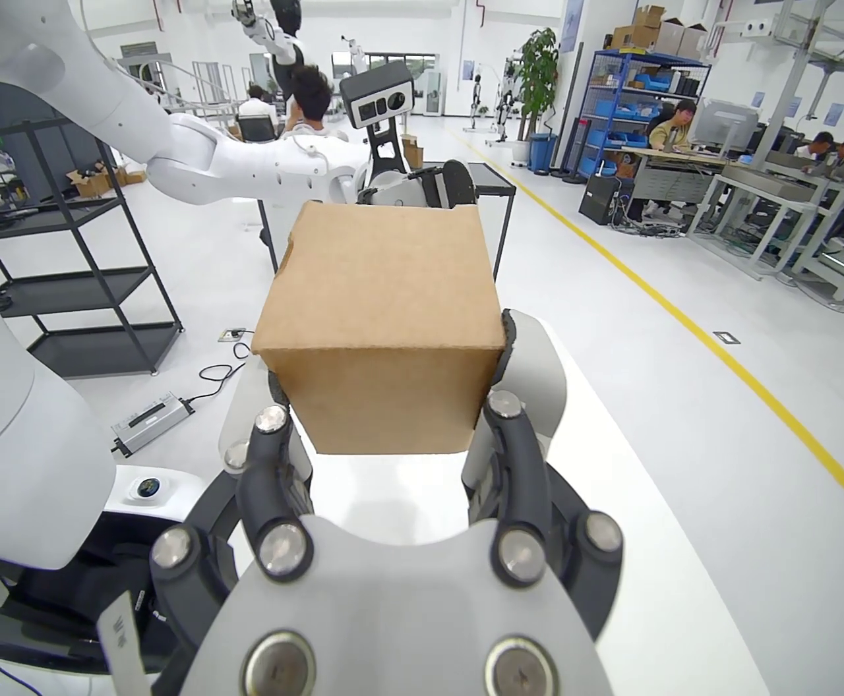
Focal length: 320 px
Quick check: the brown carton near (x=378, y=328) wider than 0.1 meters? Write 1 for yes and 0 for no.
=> 0
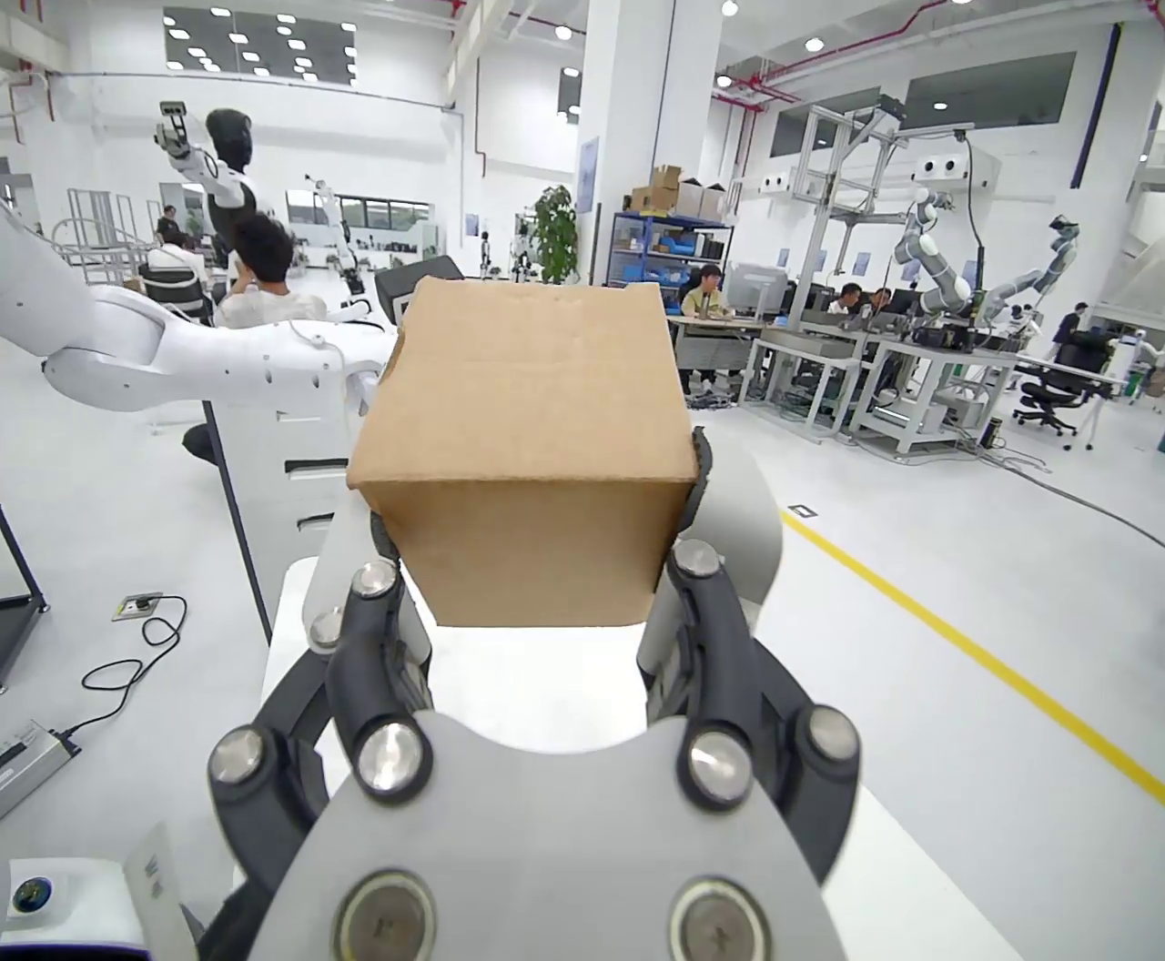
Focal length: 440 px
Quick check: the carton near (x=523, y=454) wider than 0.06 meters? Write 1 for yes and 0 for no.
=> 1
